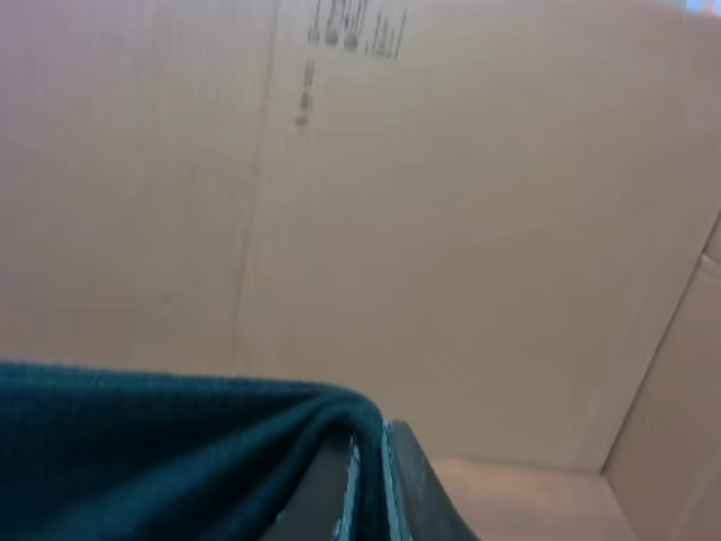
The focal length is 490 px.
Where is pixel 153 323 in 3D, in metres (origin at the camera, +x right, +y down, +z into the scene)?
(-0.303, 0.079, 0.721)

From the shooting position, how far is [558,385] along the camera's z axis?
2.566 feet

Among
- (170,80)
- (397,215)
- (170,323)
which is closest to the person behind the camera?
(170,80)

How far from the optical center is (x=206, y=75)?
589 mm

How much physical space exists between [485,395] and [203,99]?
60.3cm

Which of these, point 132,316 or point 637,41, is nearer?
point 637,41

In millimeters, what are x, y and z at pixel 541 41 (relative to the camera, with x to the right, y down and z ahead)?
(224, -283, 593)

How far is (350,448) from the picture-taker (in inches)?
3.16

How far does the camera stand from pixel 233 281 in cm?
70.0

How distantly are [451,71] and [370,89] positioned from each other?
4.06 inches

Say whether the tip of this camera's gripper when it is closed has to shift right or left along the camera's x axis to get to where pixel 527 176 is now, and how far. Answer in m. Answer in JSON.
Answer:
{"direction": "right", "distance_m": 0.225}

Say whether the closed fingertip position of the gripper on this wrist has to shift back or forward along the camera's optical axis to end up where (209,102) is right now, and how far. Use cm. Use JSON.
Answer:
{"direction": "forward", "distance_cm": 50.7}

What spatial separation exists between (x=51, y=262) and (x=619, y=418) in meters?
0.911

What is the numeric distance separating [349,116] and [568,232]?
0.347 metres

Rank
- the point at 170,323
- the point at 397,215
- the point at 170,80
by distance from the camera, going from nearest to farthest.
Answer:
the point at 170,80 → the point at 397,215 → the point at 170,323

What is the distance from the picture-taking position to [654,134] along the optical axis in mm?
639

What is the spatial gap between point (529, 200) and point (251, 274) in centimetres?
40.2

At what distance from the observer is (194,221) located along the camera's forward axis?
2.173 ft

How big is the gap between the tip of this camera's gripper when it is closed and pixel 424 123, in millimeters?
580

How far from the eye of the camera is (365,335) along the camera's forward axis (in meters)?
0.741

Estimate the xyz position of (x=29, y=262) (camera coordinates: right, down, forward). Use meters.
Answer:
(-0.456, -0.011, 0.675)

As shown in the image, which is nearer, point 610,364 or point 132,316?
point 132,316

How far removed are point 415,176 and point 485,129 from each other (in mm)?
109

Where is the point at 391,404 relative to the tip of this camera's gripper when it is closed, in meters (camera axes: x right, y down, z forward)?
(0.049, 0.184, 0.697)

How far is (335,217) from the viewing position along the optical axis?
2.190ft

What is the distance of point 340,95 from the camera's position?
23.90 inches
